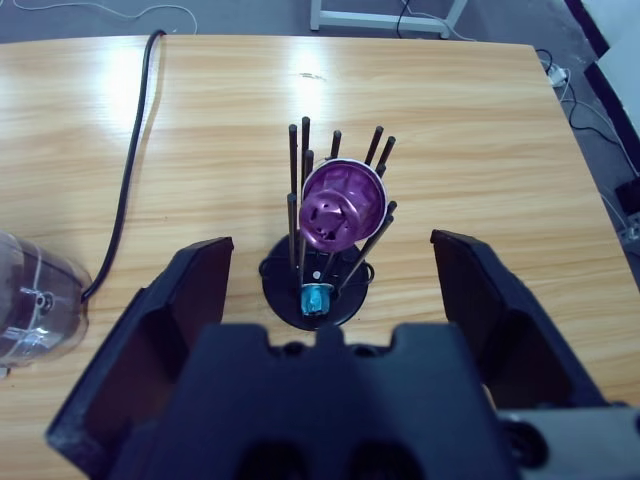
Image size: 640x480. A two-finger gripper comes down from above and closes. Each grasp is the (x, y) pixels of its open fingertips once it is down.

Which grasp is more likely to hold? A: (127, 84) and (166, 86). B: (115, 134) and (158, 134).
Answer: A

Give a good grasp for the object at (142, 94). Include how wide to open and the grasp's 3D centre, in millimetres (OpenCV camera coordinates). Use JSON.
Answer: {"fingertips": [[135, 83], [158, 83]], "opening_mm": 28, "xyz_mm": [-225, -213, 366]}

